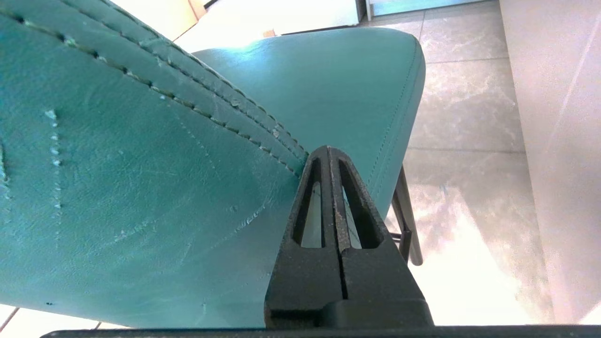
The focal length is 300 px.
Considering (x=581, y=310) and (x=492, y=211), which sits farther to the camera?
(x=492, y=211)

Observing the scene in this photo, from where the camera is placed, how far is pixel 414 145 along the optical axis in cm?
107.5

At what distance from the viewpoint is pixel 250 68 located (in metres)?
0.401

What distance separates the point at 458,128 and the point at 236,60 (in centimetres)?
91.8

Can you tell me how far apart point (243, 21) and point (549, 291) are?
8.884 feet

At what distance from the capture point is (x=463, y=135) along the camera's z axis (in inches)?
41.28

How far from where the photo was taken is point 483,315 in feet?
2.156

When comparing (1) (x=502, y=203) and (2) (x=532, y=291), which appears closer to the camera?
(2) (x=532, y=291)

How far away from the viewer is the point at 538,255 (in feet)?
2.336

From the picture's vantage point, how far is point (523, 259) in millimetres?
714

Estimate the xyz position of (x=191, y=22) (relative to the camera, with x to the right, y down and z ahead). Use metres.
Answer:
(-1.049, -1.405, 2.888)

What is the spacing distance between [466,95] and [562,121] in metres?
0.593

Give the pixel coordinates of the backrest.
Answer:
(141, 178)

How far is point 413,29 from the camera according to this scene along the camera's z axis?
1670mm

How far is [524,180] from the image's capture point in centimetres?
86.6

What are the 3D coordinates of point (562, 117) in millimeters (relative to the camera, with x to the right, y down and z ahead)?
(560, -111, 642)

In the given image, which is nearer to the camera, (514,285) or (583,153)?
(583,153)

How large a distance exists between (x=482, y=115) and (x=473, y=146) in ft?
0.567
